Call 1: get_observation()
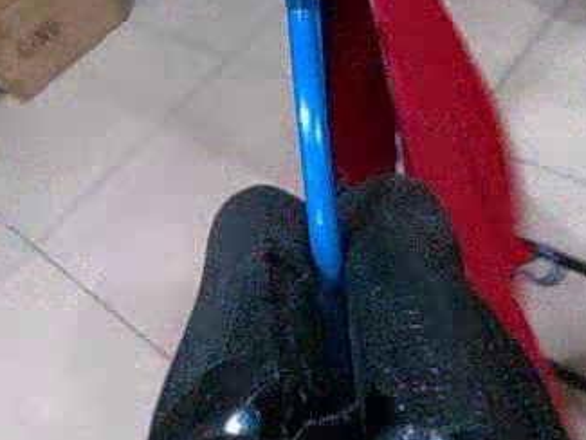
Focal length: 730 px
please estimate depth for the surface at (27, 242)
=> Maybe 1325 mm.
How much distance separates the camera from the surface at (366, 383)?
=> Depth: 65 mm.
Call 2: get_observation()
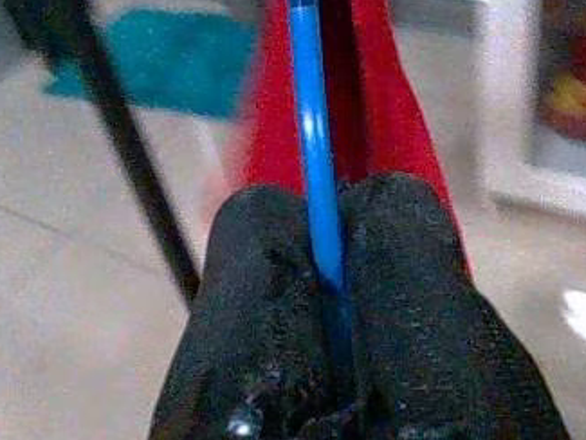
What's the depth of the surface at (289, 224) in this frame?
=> Estimated at 83 mm.
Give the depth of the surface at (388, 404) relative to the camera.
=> It's about 63 mm away.
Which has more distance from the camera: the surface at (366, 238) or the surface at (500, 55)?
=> The surface at (500, 55).
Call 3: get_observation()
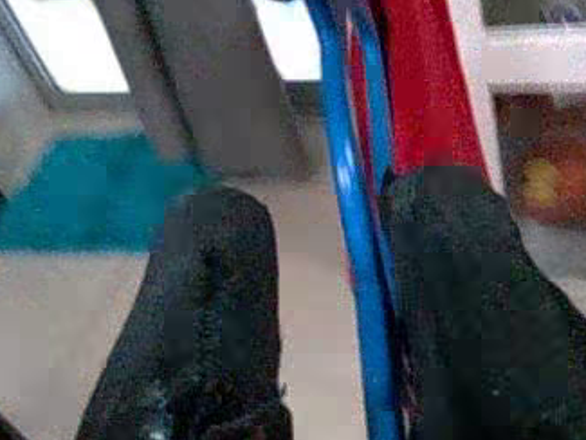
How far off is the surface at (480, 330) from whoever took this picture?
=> That's 68 mm.
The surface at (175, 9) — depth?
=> Approximately 1043 mm.
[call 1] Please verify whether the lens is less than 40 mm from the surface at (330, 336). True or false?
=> false
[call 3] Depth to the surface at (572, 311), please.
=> The camera is 71 mm from the surface at (572, 311).
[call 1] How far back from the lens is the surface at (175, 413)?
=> It's about 68 mm away.
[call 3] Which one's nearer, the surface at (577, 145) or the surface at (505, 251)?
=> Pretty sure it's the surface at (505, 251).
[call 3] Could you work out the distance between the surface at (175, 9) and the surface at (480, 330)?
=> Around 1042 mm, point to point.
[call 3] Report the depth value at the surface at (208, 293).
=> 73 mm.
